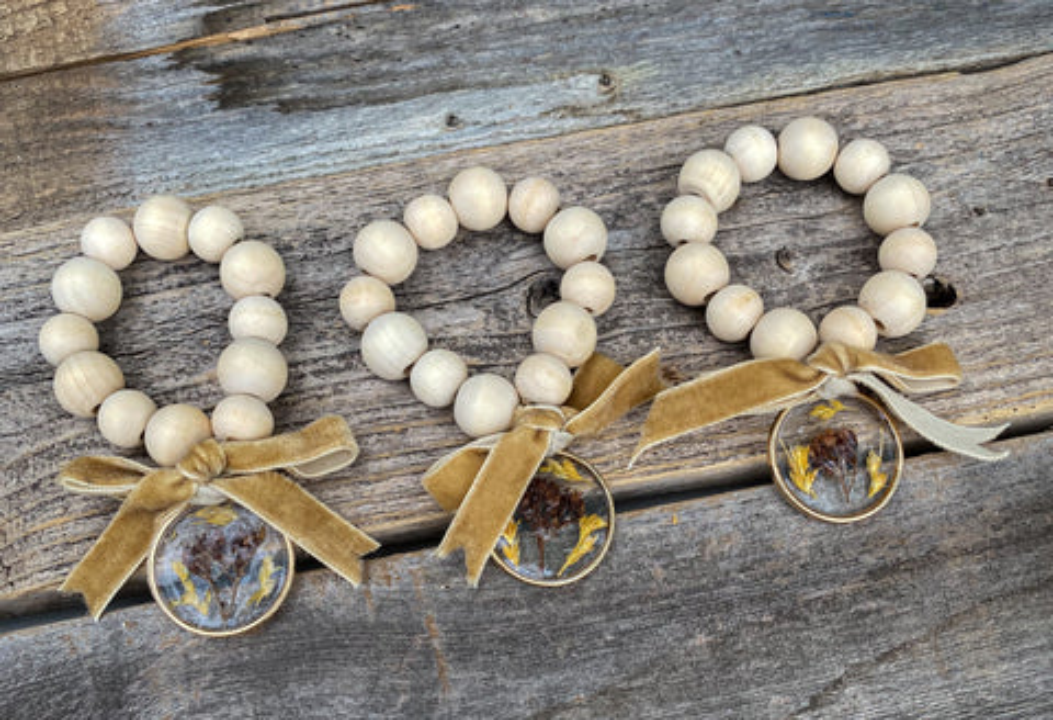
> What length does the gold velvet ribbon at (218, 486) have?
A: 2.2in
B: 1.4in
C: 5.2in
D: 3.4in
D
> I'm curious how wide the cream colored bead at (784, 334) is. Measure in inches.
0.7in
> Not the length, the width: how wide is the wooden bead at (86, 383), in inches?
0.8in
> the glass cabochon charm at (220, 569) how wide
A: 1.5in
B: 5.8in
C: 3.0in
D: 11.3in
A
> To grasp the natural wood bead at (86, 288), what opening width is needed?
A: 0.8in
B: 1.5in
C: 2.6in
A
